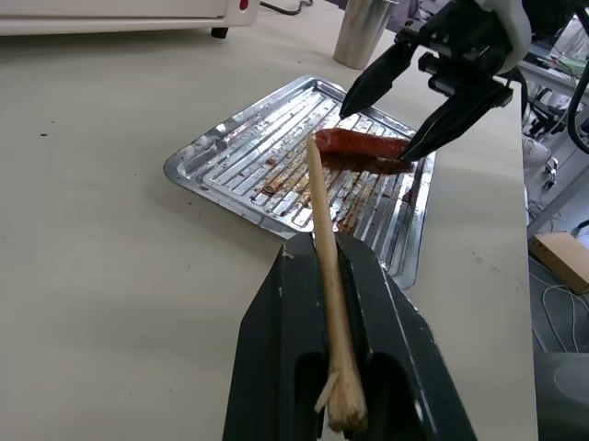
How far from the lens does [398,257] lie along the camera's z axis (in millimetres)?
197

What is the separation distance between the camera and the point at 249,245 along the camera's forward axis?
173 mm

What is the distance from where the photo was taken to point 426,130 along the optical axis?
10.03 inches

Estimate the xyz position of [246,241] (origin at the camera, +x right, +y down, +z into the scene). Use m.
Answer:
(-0.022, 0.008, 0.174)

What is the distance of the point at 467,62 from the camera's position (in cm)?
24.1

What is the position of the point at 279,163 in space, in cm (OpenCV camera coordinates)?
(-0.8, -3.9, 23.7)

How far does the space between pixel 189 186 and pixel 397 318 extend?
0.143 m

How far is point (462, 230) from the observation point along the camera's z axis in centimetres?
24.5

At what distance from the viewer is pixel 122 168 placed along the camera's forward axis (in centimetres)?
18.9

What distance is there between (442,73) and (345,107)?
0.073 m

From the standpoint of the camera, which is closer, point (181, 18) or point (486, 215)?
point (486, 215)

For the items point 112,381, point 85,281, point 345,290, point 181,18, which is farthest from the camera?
point 181,18

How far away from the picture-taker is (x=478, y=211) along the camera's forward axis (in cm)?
27.2

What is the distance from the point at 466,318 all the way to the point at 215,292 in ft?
0.404

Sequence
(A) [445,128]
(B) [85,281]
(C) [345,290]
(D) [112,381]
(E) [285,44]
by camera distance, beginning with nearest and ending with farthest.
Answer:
(C) [345,290]
(D) [112,381]
(B) [85,281]
(A) [445,128]
(E) [285,44]

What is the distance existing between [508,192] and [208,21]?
325 mm

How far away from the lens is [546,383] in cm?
36.0

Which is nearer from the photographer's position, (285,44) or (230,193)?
(230,193)

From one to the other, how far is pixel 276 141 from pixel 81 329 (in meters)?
0.175

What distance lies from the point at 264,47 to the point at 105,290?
390 mm

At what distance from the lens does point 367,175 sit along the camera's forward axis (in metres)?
0.259

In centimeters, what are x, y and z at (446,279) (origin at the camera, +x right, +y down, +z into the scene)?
(8.5, 3.1, 19.9)

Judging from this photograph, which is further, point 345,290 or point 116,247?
point 116,247
